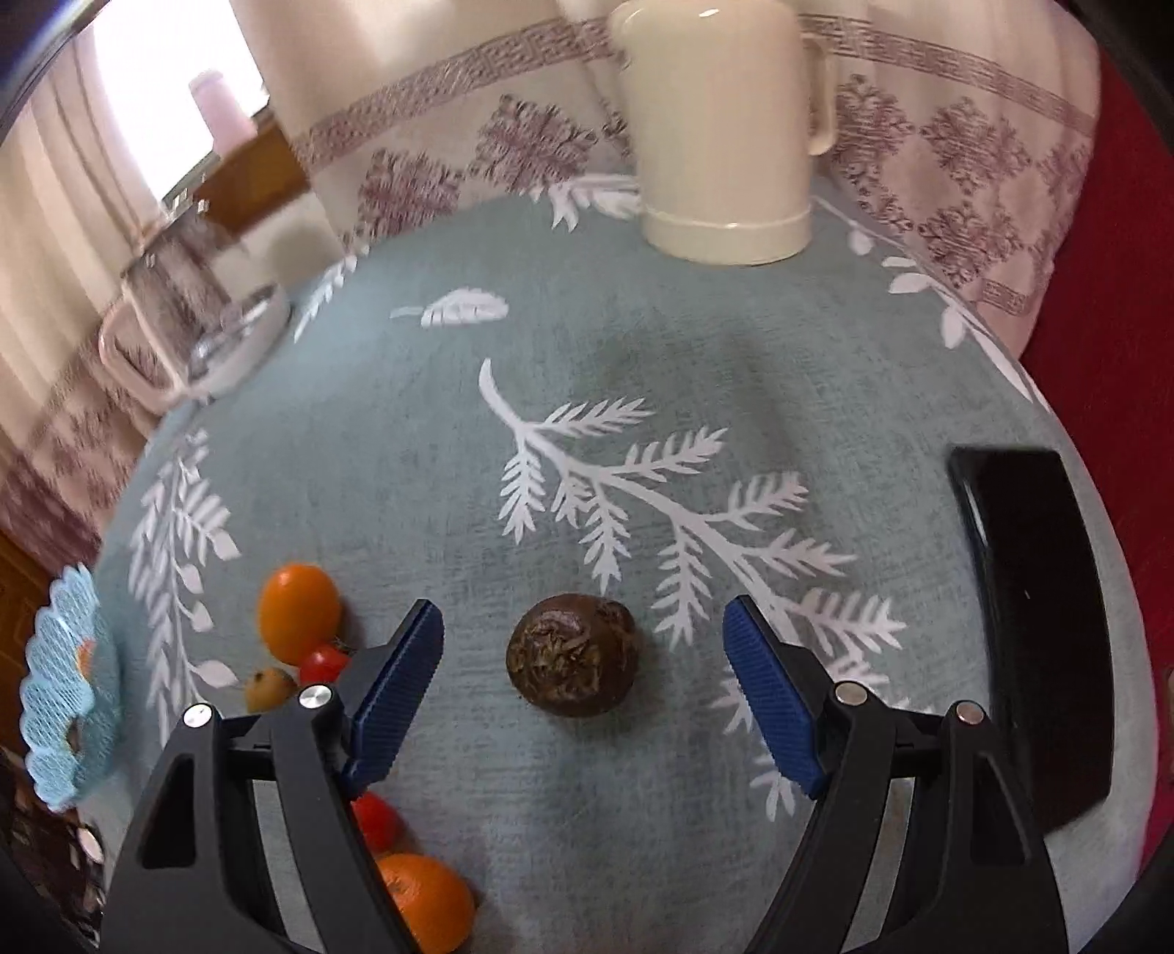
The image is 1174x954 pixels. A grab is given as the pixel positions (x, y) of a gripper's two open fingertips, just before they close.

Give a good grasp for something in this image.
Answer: [[519, 732], [638, 579]]

